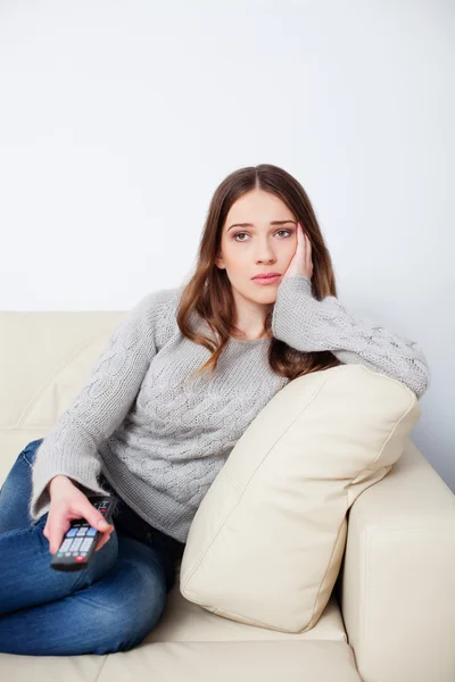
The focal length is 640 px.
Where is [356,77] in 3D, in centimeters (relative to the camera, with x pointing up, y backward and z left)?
(77, -188, -38)

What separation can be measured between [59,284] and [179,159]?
1.76 feet

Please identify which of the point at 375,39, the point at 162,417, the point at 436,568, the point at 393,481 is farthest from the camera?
the point at 375,39

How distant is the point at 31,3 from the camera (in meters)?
1.92

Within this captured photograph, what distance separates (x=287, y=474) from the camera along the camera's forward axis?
3.46ft

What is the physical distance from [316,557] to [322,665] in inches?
6.3

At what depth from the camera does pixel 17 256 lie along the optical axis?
2006 mm

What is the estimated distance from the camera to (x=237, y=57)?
6.22 ft

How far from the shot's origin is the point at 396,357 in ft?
4.00

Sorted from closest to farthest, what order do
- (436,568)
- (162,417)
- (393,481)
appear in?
(436,568)
(393,481)
(162,417)

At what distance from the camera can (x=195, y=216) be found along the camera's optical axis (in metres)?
1.95

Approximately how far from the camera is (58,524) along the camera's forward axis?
0.99m

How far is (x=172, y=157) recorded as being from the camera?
1935 mm

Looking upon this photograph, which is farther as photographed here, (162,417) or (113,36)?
(113,36)

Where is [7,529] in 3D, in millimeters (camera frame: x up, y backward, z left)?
(-375, -1277, 439)

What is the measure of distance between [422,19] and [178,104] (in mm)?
749

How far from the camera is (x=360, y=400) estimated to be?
1.05m

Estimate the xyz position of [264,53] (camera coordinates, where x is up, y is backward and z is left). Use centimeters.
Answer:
(85, -189, -11)

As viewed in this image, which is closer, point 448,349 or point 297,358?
point 297,358

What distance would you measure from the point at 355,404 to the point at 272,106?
1170 mm

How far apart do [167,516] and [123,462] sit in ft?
0.49

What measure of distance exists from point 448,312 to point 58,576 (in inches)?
56.3
